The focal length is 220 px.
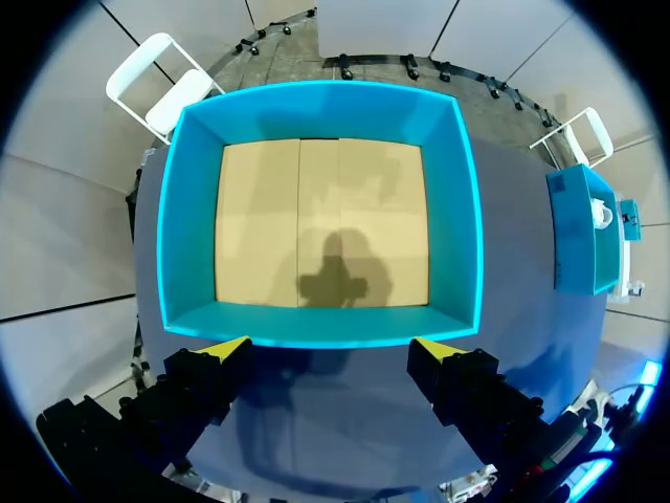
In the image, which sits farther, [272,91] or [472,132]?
[472,132]

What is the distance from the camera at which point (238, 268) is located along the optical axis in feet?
1.105

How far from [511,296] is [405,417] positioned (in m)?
0.331

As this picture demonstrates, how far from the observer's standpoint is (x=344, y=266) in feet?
1.111

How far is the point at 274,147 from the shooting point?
1.101ft

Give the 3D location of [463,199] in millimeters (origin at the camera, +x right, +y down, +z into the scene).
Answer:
(157, -69, 227)

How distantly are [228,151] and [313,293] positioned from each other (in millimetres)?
292

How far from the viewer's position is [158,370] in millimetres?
341

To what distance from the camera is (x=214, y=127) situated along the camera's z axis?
0.879ft

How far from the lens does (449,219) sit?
0.879 feet

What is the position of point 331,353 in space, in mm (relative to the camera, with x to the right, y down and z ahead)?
(-2, 160, 343)

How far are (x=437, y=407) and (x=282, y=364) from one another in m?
0.327

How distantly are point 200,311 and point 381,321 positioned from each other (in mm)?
248

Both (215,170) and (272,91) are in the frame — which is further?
(215,170)

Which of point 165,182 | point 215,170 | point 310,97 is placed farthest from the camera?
point 215,170

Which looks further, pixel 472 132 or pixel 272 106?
pixel 472 132

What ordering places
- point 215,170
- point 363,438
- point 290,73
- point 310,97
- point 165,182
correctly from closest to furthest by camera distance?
point 165,182, point 310,97, point 215,170, point 363,438, point 290,73

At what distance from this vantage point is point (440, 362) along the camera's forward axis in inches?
2.93

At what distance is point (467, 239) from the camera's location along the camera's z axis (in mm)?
225

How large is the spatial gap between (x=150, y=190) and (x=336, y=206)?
404mm

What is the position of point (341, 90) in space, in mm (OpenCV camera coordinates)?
(11, -203, 215)

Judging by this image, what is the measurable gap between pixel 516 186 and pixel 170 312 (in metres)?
0.660

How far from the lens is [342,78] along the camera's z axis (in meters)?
1.122
